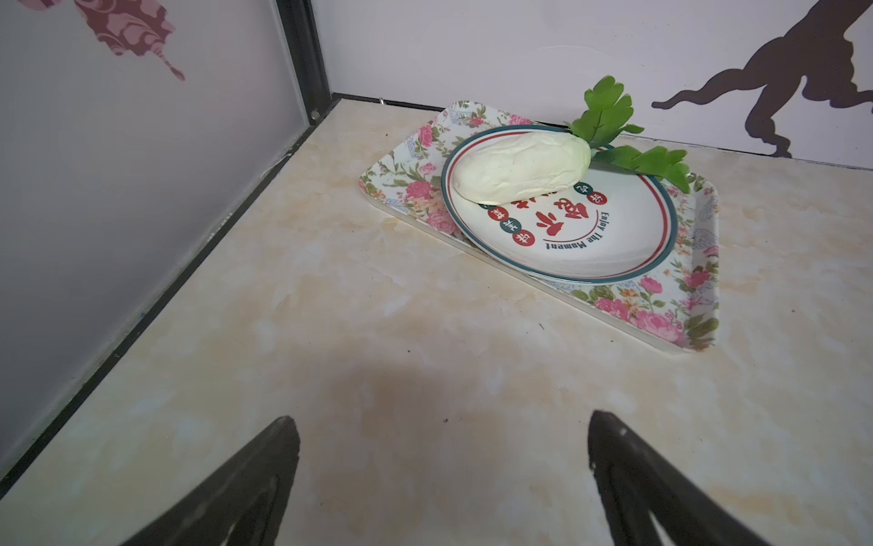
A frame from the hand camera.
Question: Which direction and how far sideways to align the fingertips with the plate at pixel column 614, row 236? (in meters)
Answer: Right 0.143m.

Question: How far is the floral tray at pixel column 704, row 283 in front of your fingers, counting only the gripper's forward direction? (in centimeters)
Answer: 13.5cm.

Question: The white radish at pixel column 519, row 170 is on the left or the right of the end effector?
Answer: Right.

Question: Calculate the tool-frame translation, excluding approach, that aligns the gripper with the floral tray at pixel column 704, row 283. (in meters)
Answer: Right 0.198m, down 0.030m.

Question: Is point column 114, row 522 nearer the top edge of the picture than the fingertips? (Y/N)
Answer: N.

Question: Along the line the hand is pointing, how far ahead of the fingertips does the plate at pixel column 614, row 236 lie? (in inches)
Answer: 6.7in.

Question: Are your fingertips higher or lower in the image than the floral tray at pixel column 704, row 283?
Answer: Lower.

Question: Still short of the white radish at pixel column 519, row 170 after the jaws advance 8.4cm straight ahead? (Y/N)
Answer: Y.

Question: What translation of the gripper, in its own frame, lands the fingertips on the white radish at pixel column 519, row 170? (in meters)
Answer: Right 0.063m, up 0.038m, forward 0.186m.

